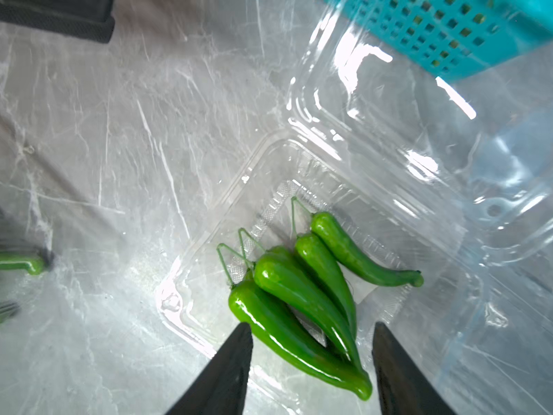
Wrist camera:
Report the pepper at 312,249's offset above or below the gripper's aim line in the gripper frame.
down by 2.0 cm
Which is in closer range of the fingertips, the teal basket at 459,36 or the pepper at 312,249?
closer: the pepper
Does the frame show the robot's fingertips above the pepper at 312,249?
no
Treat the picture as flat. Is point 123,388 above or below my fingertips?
below
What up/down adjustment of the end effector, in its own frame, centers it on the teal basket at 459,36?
up by 11.3 cm
